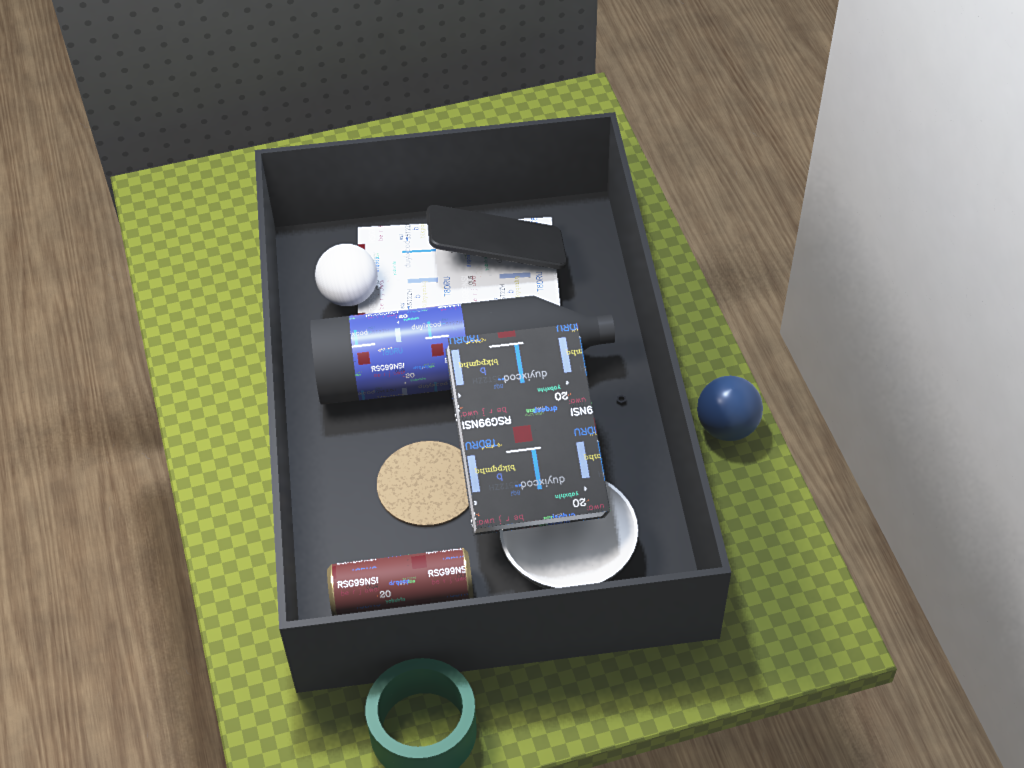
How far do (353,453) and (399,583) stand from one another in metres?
0.20

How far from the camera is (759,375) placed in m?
2.52

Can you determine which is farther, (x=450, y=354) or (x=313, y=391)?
(x=313, y=391)

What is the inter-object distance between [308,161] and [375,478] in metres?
0.38

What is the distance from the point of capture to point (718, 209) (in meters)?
2.75

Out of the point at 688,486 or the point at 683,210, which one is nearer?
the point at 688,486

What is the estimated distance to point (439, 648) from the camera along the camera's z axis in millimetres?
1470

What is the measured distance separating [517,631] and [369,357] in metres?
0.34

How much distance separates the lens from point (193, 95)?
1943 mm

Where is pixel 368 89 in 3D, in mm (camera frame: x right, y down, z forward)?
(-179, -367, 2014)

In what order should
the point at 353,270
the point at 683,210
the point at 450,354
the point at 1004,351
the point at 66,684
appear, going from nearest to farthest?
the point at 450,354 → the point at 353,270 → the point at 1004,351 → the point at 66,684 → the point at 683,210

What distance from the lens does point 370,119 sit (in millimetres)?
2053

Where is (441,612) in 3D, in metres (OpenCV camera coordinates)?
(-0.062, 0.201, 1.420)

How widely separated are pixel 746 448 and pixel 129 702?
1.00m

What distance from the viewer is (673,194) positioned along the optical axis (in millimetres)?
2769

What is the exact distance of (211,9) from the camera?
73.02 inches

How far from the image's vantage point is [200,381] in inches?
68.00
